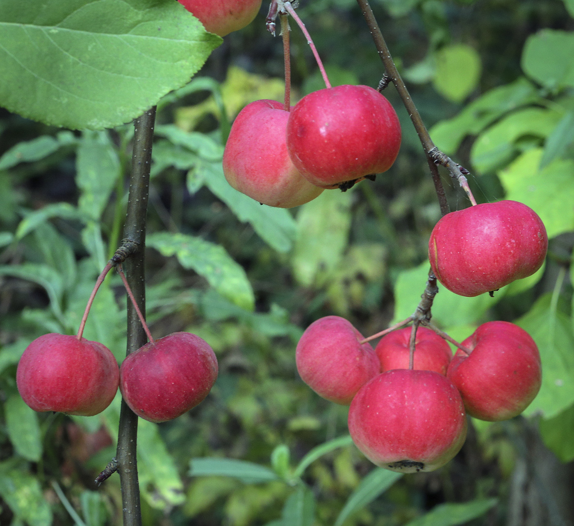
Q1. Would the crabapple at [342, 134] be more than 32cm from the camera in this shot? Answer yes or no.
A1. no

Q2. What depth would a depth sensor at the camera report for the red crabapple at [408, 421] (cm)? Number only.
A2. 26.1

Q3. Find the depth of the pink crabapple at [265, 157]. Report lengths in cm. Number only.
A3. 26.6

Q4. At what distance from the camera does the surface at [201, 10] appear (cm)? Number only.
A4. 26.2

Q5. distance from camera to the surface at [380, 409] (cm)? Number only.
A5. 26.4

